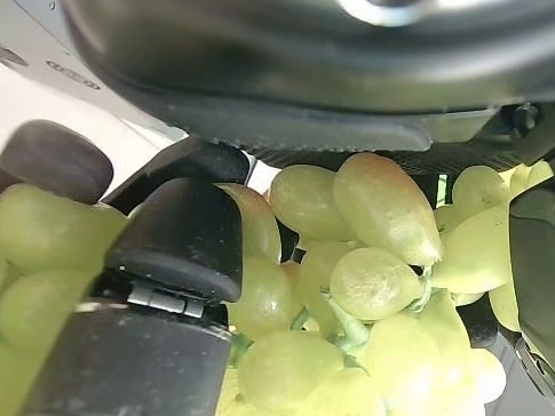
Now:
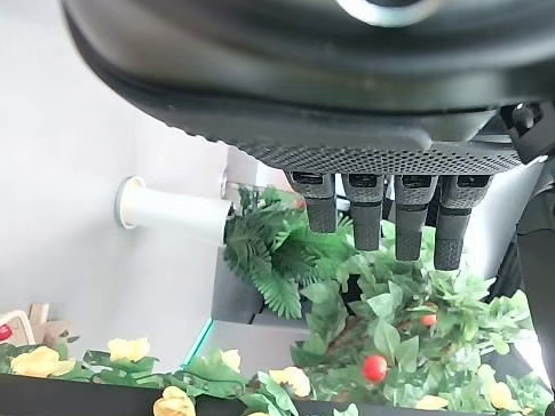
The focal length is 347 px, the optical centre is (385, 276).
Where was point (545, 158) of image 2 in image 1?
on the gripper
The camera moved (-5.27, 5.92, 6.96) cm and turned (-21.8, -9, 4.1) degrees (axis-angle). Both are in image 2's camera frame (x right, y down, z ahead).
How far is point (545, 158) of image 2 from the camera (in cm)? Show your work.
In image 1: it moves with the camera, so can't triangulate
Estimated depth ≈ 6.4 cm
